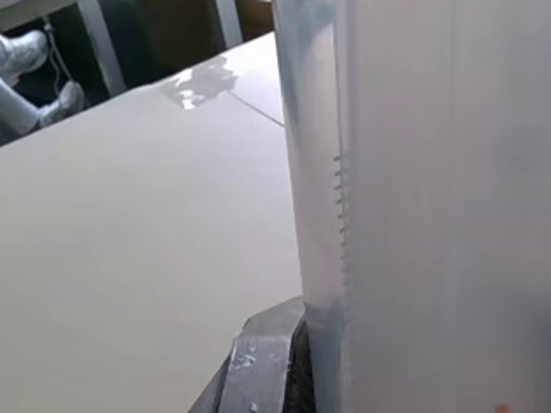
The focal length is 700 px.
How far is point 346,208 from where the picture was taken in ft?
0.222

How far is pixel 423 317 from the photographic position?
66 millimetres

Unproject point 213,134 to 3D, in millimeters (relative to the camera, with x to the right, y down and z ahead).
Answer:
(-41, -48, 484)

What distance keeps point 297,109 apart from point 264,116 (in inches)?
16.61

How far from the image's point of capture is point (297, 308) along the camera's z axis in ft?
0.268

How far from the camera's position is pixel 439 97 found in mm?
63

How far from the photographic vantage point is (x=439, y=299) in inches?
2.56

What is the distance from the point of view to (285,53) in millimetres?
72

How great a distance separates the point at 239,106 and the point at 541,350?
1.497 feet

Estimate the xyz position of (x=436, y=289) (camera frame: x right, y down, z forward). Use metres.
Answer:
(0.015, 0.008, 0.065)

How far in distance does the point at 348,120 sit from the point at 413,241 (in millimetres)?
13

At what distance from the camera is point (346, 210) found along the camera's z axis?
0.222 feet

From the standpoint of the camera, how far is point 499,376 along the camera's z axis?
0.066 metres

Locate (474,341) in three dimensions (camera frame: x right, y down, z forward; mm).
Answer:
(20, 13, 66)

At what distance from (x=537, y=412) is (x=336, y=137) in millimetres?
36

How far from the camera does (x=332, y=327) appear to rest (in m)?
0.073
